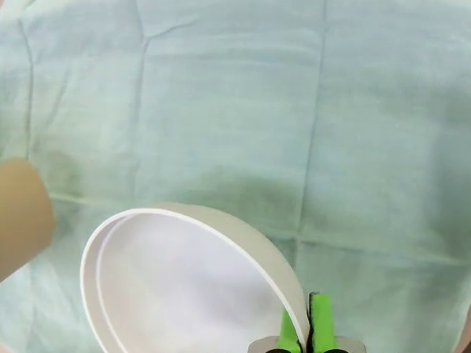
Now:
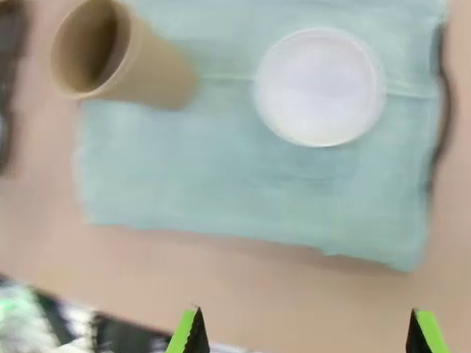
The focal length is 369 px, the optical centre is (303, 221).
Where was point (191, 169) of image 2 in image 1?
[81, 334]
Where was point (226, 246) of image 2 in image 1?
out of view
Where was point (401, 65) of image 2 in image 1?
[411, 195]
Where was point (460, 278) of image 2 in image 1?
out of view
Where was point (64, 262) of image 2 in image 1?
out of view
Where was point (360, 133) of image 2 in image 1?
hidden
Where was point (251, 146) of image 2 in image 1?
hidden
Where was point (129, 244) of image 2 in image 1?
out of view
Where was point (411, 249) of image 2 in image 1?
out of view
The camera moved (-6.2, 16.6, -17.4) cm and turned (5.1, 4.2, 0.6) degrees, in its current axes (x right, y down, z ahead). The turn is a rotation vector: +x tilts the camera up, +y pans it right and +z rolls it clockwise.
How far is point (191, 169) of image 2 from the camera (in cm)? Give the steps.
Match in image 1: (81, 334)
Lens distortion: too large to triangulate
Depth ~ 39.1 cm
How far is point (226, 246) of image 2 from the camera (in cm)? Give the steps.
Match in image 1: out of view, so can't triangulate
Depth ~ 41.2 cm
